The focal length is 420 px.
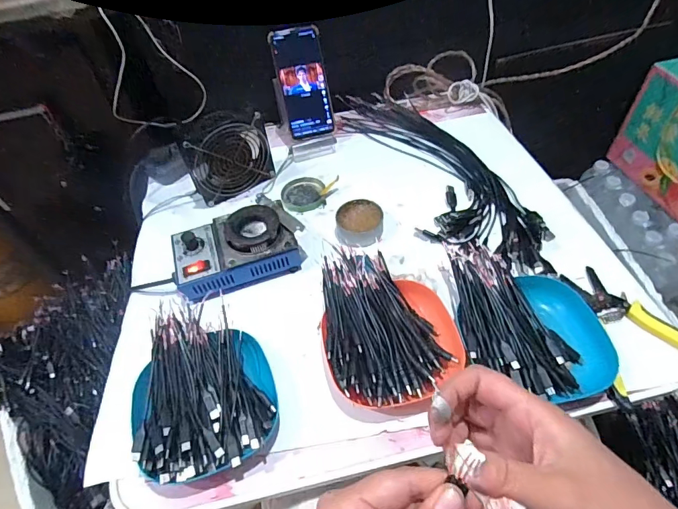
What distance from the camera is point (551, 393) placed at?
0.397 metres

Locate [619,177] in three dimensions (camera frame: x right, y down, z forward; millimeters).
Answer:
(651, -178, 979)

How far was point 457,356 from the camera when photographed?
1.395ft

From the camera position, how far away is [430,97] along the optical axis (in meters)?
0.756

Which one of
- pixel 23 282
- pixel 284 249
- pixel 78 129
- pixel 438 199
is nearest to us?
pixel 284 249

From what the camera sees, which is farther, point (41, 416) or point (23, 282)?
point (23, 282)

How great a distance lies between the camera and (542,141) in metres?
1.067

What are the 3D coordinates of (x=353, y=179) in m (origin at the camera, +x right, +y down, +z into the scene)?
(0.022, -0.114, 0.644)

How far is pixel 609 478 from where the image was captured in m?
0.223

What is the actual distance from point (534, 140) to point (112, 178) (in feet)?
3.174

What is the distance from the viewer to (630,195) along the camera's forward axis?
0.947 metres

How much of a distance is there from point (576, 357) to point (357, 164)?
403 mm

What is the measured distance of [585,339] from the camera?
430 millimetres

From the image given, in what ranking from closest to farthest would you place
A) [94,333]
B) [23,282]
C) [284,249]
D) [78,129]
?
1. [284,249]
2. [78,129]
3. [94,333]
4. [23,282]

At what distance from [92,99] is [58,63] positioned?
0.061 metres

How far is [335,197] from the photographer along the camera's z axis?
2.056ft

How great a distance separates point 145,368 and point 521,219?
0.481 m

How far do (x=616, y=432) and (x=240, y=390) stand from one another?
532mm

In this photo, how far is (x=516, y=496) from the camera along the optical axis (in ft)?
0.732

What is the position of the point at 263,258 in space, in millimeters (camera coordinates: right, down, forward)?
(-93, 5, 518)

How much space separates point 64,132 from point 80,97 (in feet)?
0.218

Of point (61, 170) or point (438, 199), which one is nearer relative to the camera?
point (438, 199)
